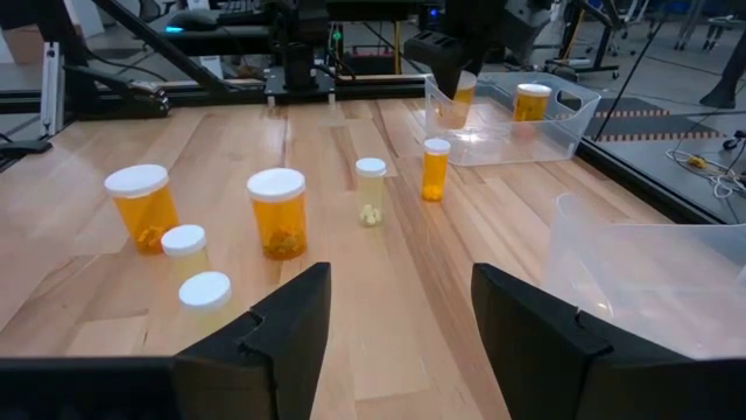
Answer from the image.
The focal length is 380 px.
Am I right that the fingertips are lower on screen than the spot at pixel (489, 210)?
yes
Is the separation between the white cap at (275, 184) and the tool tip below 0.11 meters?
no
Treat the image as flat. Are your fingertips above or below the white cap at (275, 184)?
below
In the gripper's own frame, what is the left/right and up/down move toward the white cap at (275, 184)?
left by 0.087 meters; down by 0.030 meters
